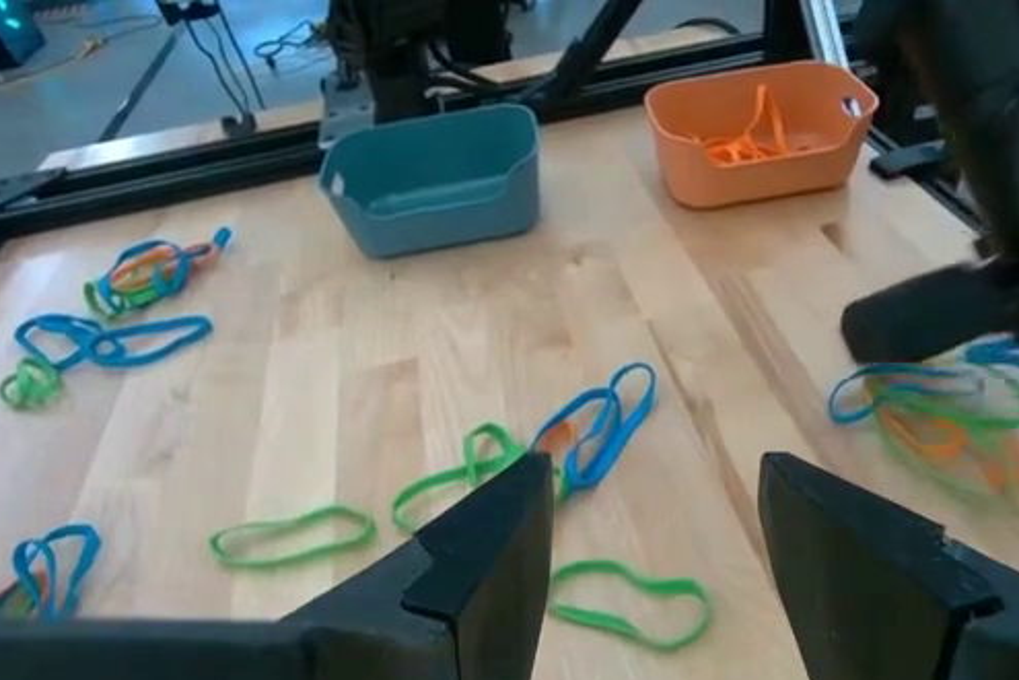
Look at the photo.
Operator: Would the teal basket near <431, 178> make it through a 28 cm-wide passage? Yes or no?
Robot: yes
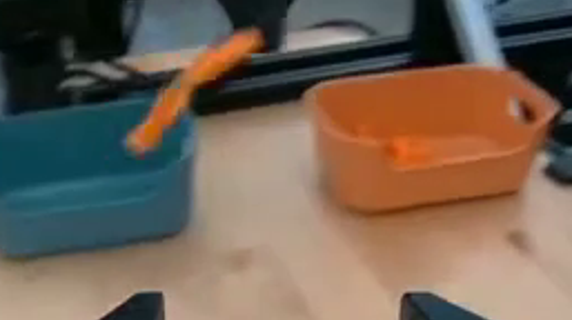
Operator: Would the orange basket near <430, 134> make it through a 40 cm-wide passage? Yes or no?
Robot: yes
